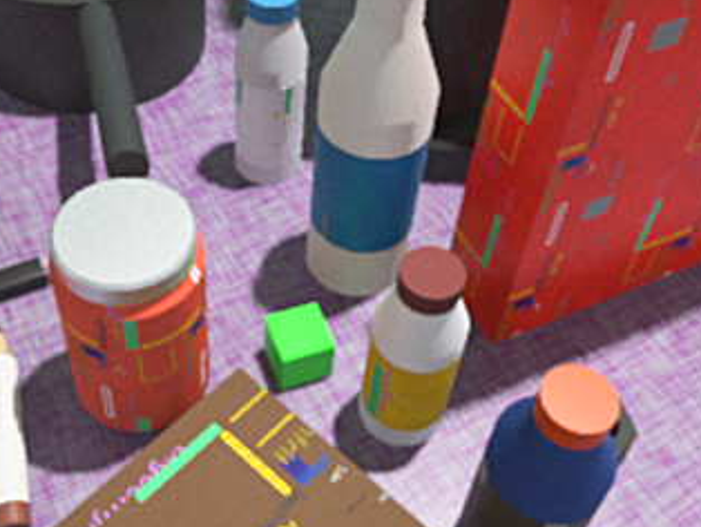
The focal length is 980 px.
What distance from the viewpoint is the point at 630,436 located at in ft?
1.680

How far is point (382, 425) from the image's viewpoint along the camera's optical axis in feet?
1.671

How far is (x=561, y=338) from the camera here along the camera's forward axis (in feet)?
1.875

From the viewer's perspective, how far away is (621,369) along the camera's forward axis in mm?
562

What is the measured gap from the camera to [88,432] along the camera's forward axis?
1.665 ft

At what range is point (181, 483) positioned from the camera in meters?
0.477

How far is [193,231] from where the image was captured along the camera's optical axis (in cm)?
43.5

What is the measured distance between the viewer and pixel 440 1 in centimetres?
56.3

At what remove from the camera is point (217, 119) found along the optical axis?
66.1cm

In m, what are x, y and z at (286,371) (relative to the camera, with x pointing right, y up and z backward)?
(-0.034, -0.057, -0.520)
